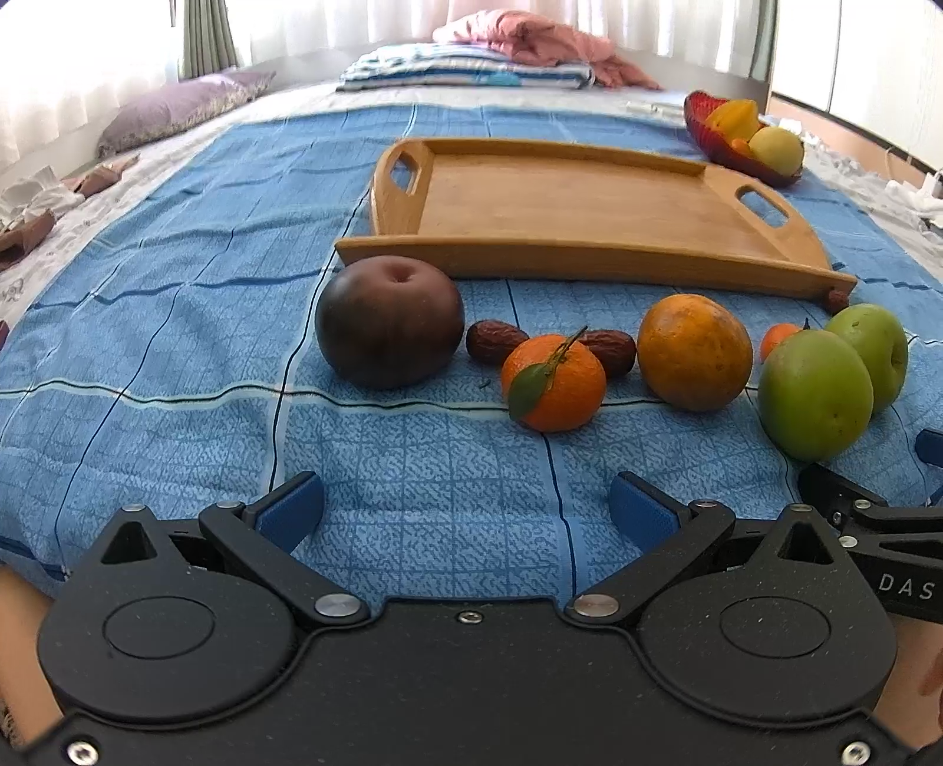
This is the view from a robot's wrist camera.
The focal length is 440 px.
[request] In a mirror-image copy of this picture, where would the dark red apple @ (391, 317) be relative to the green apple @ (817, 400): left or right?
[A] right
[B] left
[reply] [A]
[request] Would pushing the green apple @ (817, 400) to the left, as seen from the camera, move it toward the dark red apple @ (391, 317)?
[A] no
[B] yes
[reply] [B]
